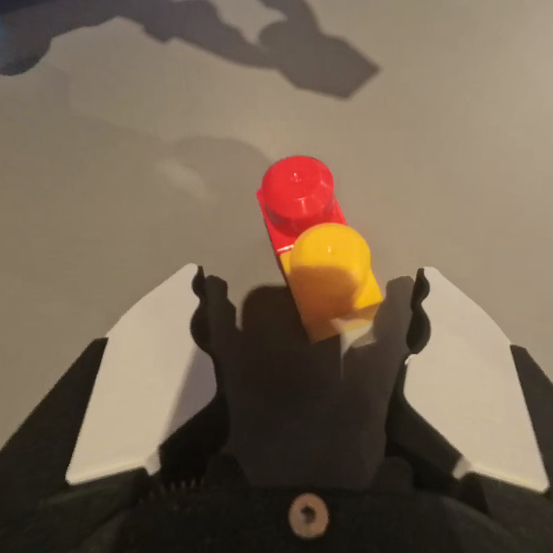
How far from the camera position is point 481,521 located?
0.044 meters

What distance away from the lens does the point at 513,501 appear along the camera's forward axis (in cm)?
4.9

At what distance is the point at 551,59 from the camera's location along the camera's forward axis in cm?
18.9

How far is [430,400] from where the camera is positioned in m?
0.067

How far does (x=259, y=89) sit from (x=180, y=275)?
0.507ft

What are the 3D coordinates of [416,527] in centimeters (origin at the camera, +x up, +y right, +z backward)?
(-3.7, 2.1, -4.5)

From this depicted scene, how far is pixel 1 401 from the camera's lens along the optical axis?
168mm

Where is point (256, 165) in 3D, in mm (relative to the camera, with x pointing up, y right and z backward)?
(63, -9, -194)

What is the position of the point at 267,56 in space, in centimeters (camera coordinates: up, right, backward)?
(14.4, -0.3, -22.4)

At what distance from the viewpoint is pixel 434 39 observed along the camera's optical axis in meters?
0.209

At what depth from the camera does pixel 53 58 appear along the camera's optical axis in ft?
0.830

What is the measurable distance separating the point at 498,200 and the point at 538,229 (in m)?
0.025

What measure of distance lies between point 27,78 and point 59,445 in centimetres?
27.6

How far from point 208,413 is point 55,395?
3.4 cm

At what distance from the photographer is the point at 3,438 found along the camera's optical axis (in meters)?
0.161

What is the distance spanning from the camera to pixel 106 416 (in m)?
0.071

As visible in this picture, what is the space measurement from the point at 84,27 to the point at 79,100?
71 millimetres
